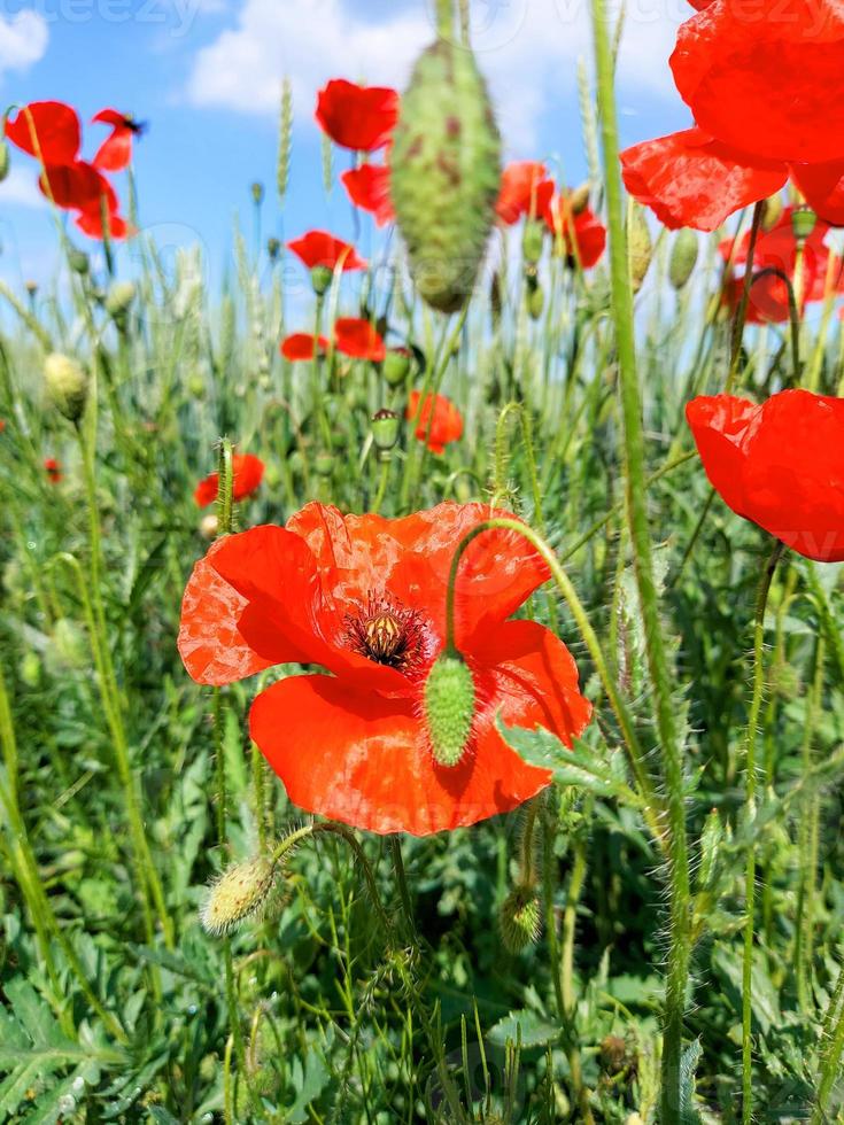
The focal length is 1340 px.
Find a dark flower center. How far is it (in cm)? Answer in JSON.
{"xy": [386, 634], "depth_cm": 26.8}
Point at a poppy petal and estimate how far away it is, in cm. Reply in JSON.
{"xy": [380, 761], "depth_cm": 22.3}
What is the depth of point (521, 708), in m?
0.23
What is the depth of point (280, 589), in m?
0.22
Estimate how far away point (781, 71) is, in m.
0.24
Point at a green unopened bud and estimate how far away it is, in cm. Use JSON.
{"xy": [449, 707], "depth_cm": 20.7}
